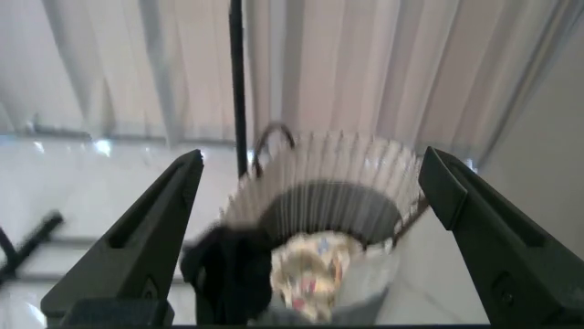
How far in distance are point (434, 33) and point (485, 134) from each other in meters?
0.607

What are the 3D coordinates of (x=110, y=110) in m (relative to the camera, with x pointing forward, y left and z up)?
(1.486, 0.907, 0.277)

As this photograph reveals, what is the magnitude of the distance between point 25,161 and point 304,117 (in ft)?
4.374

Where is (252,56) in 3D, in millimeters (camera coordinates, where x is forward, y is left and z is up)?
(1290, 163, 474)

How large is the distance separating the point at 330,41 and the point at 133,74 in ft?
3.036

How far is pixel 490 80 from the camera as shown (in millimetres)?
1336

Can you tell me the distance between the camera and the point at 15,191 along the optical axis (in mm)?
1185

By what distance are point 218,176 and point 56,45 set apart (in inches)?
36.41

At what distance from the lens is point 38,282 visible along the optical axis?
85.4 cm

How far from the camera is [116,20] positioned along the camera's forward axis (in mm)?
1251

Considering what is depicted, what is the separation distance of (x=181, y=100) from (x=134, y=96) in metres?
0.231

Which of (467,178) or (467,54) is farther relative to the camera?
(467,54)

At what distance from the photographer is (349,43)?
1260 mm

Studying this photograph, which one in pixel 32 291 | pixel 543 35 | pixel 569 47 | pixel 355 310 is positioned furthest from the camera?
pixel 543 35

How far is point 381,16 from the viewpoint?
1.187m

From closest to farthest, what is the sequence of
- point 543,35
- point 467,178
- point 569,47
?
point 467,178
point 569,47
point 543,35

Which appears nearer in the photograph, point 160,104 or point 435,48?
point 435,48

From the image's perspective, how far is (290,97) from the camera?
1382 mm

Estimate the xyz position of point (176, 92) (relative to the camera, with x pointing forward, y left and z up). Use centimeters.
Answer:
(142.5, 54.7, 34.8)

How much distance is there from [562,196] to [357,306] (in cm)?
83.3

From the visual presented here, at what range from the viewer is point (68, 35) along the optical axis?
1.268 metres

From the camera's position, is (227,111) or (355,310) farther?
(227,111)

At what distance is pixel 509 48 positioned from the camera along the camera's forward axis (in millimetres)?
1256
